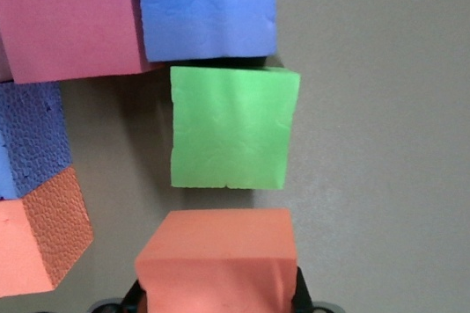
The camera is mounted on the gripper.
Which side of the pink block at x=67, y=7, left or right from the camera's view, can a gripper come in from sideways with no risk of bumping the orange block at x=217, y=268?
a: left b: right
a
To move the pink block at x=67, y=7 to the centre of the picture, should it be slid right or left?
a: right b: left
a
